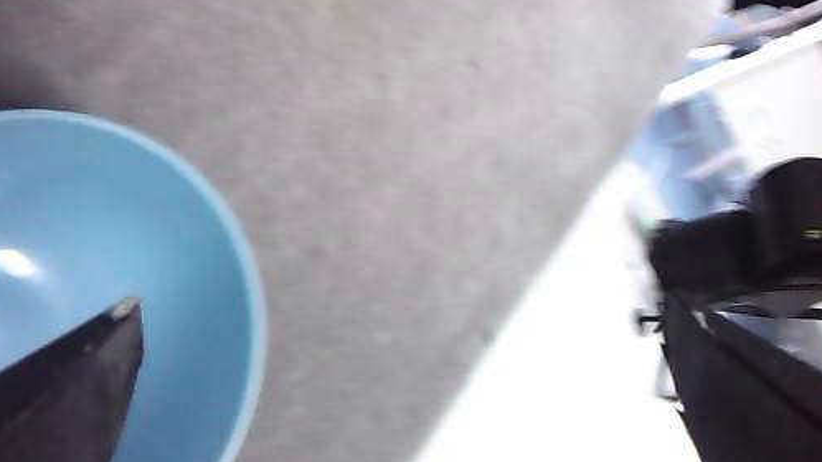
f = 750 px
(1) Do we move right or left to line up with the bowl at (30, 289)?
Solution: left
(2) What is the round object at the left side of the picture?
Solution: It is a light blue bowl.
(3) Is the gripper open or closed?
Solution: It is open.
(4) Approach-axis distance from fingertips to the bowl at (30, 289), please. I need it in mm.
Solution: 97 millimeters
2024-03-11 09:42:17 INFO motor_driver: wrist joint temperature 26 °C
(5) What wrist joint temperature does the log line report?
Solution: 26 °C
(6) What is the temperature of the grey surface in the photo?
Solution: The photo cannot show that.
